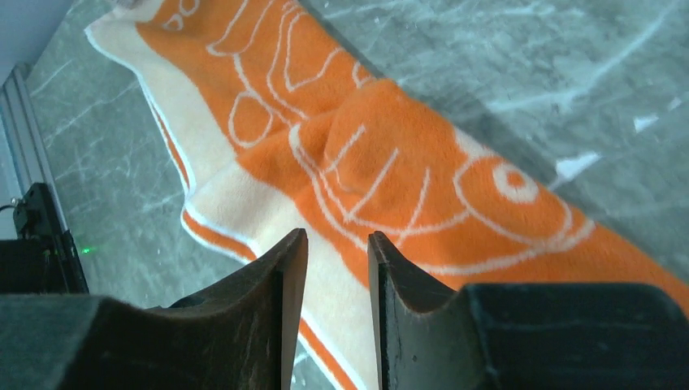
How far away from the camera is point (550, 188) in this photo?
0.187 metres

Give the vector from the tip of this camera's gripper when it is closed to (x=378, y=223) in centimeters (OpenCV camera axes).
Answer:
(2.3, 0.0, 6.9)

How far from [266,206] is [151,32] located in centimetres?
20.8

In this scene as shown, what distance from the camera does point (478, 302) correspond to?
0.108 ft

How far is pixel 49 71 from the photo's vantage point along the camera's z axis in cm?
44.8

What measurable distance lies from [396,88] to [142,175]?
28.1 centimetres

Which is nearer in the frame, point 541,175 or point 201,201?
point 541,175

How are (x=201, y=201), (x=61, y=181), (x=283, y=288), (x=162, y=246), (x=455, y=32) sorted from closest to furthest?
(x=283, y=288), (x=455, y=32), (x=201, y=201), (x=162, y=246), (x=61, y=181)

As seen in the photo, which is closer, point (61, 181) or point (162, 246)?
point (162, 246)

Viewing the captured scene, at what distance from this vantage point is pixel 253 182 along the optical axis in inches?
9.67

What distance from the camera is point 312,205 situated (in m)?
0.241

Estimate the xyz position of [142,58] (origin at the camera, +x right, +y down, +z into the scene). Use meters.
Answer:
(-0.199, -0.129, 0.333)

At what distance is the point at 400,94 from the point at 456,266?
0.321ft

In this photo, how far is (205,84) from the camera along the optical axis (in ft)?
0.971

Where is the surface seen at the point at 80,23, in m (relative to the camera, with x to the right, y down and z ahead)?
(-0.329, -0.207, 0.423)

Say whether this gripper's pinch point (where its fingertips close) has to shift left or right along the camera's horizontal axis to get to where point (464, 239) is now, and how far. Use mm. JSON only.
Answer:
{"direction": "right", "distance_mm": 68}

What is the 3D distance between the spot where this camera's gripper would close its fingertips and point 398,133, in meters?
0.069

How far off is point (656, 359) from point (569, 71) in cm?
19.8

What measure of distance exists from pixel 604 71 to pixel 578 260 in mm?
98

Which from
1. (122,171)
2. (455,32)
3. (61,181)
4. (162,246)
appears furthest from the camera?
(61,181)

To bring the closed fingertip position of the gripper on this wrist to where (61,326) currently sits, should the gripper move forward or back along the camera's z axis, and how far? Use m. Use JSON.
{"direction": "back", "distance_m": 0.117}

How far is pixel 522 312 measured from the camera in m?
0.032

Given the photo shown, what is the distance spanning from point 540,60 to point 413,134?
86 millimetres

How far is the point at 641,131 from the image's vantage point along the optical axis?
0.171 meters

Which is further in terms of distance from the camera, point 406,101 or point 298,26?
point 298,26

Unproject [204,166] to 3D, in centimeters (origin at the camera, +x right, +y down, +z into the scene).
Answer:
(-12.2, -2.3, 29.3)

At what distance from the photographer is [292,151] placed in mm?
230
